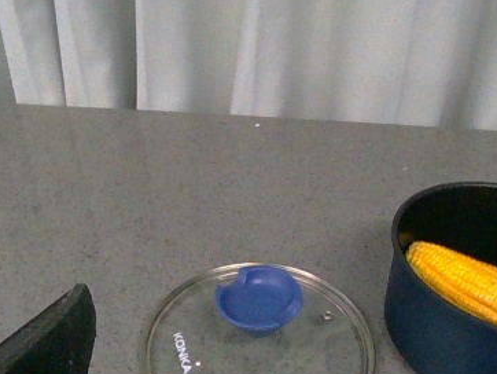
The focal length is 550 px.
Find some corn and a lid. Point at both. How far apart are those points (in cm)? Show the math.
Corn: at (496, 294), depth ~ 34.3 cm
Lid: at (257, 355), depth ~ 39.8 cm
Gap across the image ~ 16.0 cm
Depth gap = 39.8 - 34.3 = 5.5 cm
Distance = sqrt(gap across the image**2 + depth gap**2) = sqrt(16.0**2 + 5.5**2) = 16.9 cm
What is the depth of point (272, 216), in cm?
55.0
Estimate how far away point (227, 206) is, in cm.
56.4
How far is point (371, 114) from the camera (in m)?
0.735
